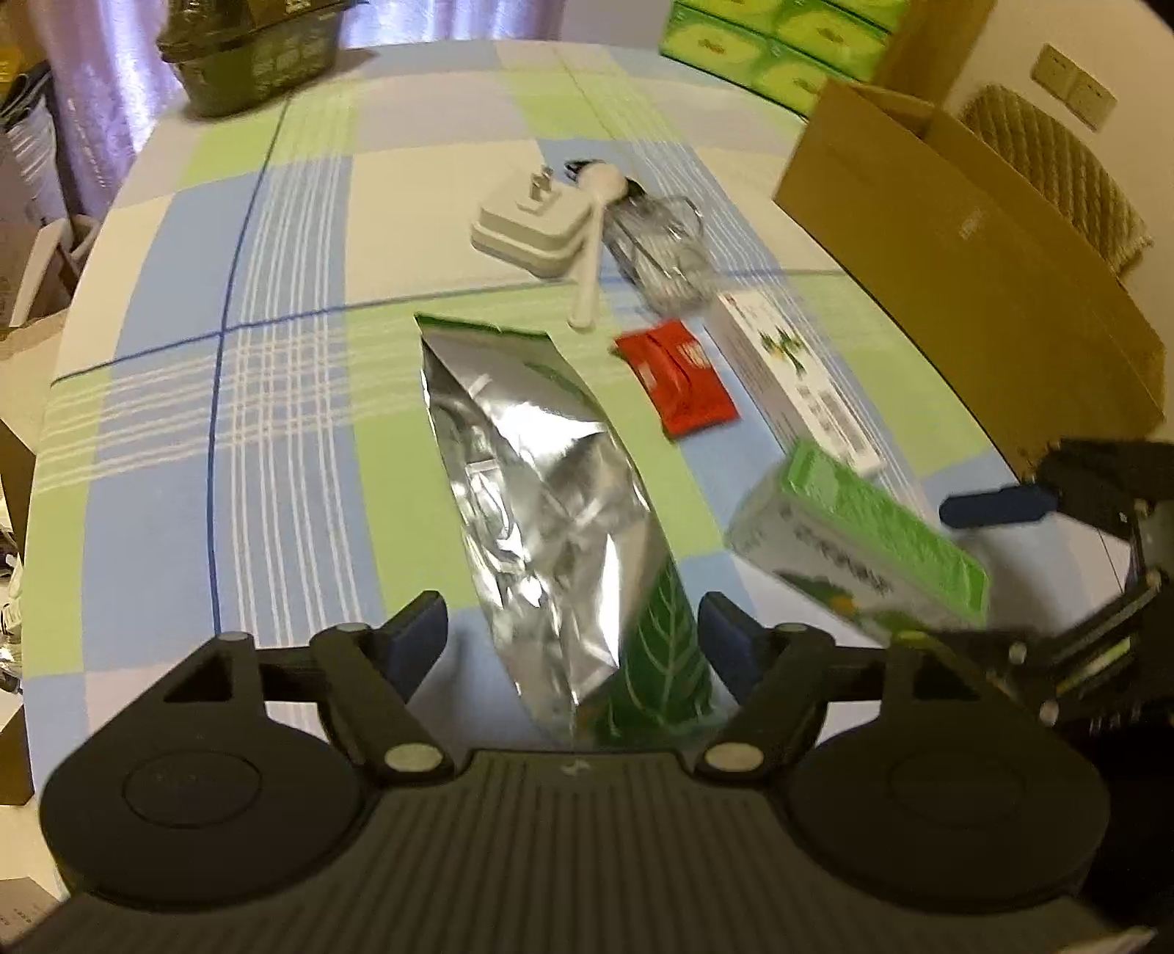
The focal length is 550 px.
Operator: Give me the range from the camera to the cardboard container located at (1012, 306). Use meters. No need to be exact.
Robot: 0.26 meters
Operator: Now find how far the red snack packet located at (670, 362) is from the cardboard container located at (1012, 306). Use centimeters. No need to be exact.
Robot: 24 centimeters
